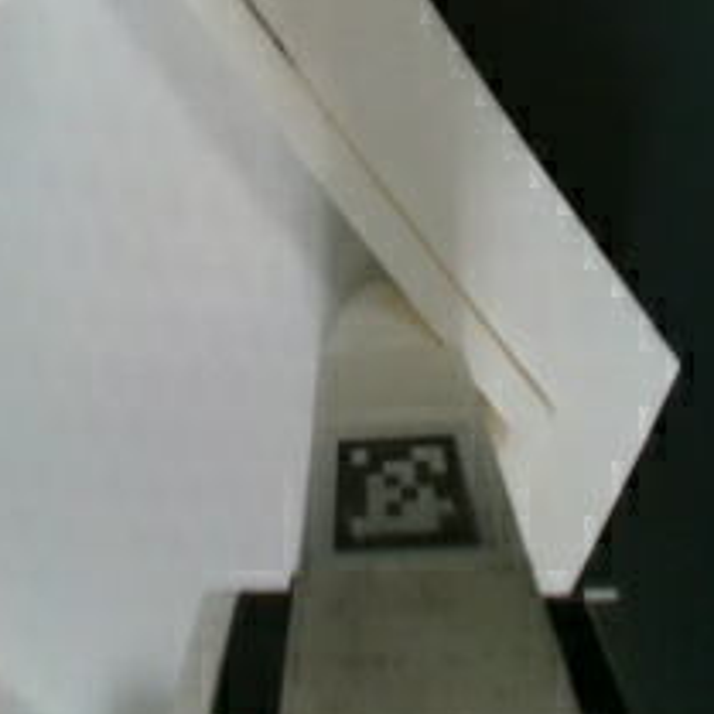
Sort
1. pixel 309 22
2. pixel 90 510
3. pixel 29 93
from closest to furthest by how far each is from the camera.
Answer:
pixel 309 22, pixel 29 93, pixel 90 510

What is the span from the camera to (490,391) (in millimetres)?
117

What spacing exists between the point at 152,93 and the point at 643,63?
0.119 meters

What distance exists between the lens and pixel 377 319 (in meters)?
0.118

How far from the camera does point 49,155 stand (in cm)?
13.1

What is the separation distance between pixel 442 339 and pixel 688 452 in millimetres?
85

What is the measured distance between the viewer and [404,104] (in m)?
0.105

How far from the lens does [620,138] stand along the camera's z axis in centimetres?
13.5

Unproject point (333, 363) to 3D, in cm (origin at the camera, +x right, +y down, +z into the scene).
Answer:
(-0.5, 0.1, 10.5)

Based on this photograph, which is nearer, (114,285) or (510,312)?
(510,312)

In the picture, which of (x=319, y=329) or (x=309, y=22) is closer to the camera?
(x=309, y=22)

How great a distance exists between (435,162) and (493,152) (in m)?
0.012

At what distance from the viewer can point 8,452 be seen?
145mm

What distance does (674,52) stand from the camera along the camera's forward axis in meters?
0.131

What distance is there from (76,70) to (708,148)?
0.155 m

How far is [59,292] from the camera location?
0.137 meters

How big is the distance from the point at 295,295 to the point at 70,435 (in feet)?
0.207

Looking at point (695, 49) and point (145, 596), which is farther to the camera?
point (145, 596)

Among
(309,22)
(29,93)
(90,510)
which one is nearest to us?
(309,22)

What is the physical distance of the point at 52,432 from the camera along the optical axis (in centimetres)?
14.4

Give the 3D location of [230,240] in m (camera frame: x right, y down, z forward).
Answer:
(-0.031, -0.016, 0.135)

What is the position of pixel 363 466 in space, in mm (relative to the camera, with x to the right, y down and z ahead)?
(1, 9, 81)

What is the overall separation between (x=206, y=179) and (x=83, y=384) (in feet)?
0.148
